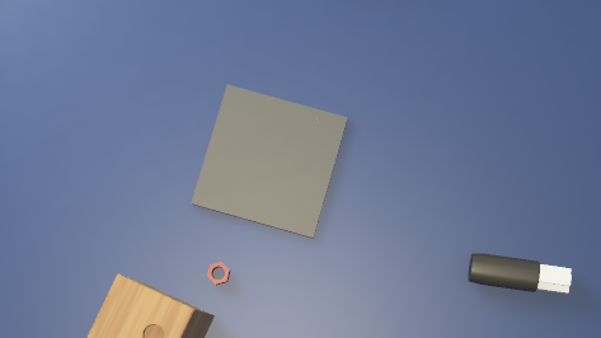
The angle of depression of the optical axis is 79°.
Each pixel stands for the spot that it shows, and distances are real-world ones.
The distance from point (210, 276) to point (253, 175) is 53 mm.
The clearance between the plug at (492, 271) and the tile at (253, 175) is 75 mm.
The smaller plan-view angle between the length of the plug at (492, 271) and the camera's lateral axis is 8°.
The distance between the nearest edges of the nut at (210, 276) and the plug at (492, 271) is 113 mm.
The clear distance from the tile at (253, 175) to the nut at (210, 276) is 23 mm.
